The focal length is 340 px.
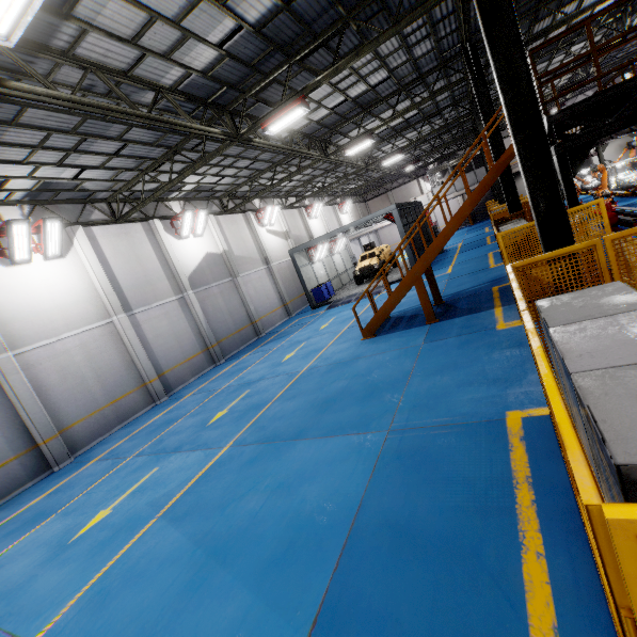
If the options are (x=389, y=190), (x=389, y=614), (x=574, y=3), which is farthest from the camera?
(x=389, y=190)

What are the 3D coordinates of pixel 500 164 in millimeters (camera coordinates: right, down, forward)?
(4795, -4036, 8815)

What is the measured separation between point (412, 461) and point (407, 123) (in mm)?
22788

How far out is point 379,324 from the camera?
11.7 metres

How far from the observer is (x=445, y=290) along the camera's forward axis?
14.3 meters

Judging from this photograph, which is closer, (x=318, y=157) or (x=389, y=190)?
(x=318, y=157)

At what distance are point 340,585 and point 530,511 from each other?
7.02 ft

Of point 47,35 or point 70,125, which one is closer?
point 47,35

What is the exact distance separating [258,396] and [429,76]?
16459 millimetres

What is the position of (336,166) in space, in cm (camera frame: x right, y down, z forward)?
(141, -1148, 2574)

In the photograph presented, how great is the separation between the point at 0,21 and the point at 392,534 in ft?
27.1

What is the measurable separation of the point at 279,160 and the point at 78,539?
18553mm

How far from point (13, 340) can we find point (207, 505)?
10.1 metres

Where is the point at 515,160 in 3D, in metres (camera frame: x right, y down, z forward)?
(23.19, -18.55, 39.37)

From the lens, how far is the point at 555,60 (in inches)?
832

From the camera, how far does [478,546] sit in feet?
11.2

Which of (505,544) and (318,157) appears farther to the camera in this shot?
(318,157)

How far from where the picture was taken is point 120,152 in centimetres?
1192

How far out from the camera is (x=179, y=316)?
17.2 m

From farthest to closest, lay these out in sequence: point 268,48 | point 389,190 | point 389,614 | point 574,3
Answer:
point 389,190, point 574,3, point 268,48, point 389,614

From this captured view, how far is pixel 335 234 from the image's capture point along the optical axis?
2206cm

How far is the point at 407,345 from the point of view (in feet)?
32.2

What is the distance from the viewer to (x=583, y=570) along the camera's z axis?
285 cm
